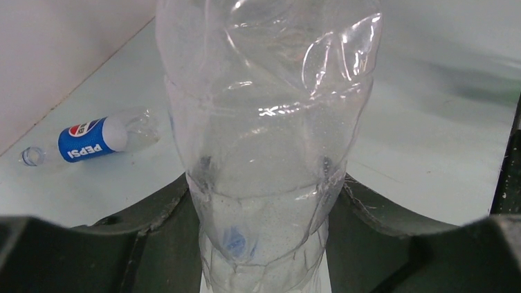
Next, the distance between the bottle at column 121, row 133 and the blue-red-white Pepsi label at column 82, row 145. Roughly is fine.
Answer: 6 centimetres
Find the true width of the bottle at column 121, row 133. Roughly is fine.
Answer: 5 centimetres
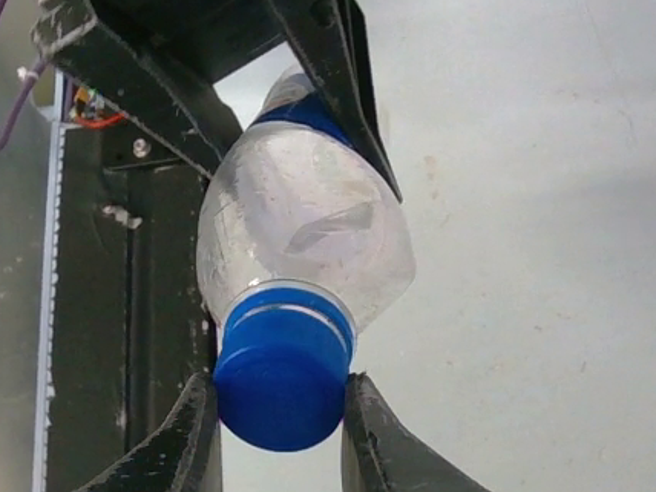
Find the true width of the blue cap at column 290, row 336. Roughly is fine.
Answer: 3 centimetres
